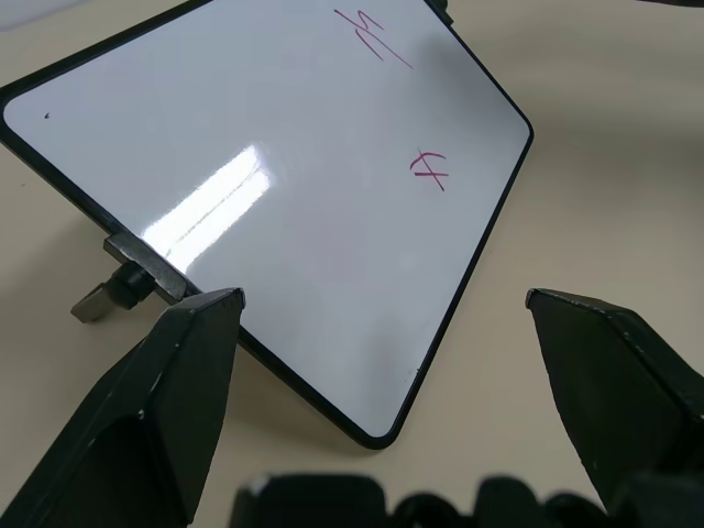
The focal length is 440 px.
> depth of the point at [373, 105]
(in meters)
0.25 meters.
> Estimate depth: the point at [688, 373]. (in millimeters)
63 millimeters.
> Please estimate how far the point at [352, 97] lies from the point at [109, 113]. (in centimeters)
13 centimeters.
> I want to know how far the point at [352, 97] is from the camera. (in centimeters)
24 centimeters.
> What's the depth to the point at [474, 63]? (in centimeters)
33 centimeters.
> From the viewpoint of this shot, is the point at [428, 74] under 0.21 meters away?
No.
